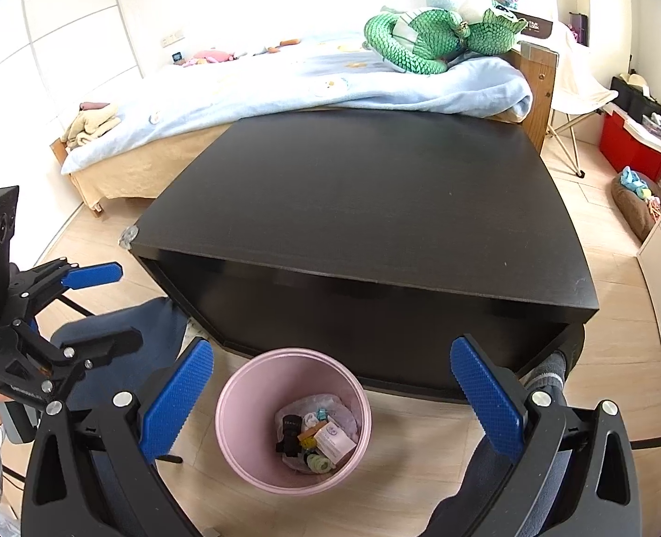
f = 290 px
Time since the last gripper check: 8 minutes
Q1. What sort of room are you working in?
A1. You are in what looks like a bedroom.

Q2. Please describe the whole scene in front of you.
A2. A dark table stands in front of a bed with a light blue cover, and a green scaly plush toy lies on the bed. A pink bin holding some rubbish sits on the pale wood floor near your blue-padded gripper fingers. A person's leg is partly visible beside the table, and a red container is off to the right.

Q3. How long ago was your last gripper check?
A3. 8 minutes ago

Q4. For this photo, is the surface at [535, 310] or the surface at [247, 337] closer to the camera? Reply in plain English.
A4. The surface at [535, 310] is nearer.

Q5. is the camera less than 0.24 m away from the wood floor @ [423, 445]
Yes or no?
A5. No.

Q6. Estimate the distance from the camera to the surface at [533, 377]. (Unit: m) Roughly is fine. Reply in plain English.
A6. 0.38 m or so.

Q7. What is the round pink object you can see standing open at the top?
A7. A trash bin

